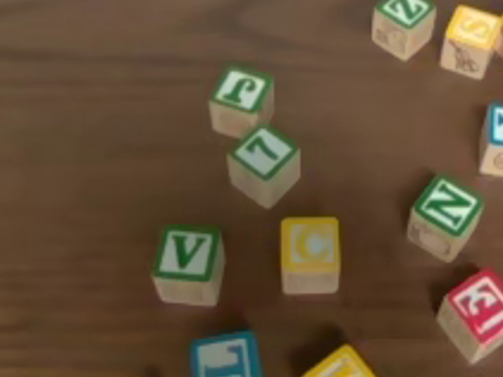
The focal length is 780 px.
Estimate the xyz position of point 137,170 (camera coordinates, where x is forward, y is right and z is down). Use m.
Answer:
(0.465, -0.065, -0.011)

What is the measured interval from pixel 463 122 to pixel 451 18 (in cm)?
9.0

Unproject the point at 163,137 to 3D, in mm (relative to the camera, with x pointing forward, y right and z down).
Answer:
(477, -52, -32)

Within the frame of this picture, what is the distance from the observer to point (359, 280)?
0.420 meters

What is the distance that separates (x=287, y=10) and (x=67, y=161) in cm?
17.7

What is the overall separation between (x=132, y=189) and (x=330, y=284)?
0.427 feet

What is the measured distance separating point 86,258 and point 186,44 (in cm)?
16.0

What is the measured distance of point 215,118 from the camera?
0.465 m

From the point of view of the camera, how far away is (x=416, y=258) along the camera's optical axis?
42.4 centimetres

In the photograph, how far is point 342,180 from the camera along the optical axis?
453 mm

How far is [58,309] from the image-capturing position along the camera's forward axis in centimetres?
42.4

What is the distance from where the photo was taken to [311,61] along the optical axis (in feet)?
1.644

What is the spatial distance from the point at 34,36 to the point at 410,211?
27.4 centimetres

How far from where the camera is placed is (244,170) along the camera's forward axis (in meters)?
0.431

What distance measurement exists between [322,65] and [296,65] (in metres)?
0.017

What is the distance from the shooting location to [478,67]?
1.568 feet

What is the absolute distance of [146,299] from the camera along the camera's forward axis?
42.4cm

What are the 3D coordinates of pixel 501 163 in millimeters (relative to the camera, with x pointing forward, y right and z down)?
(436, 145, -14)
